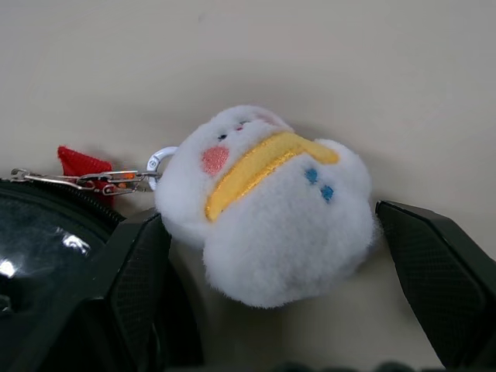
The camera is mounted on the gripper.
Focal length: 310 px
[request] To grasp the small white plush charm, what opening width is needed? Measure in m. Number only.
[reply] 0.056
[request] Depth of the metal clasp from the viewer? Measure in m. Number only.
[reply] 0.116
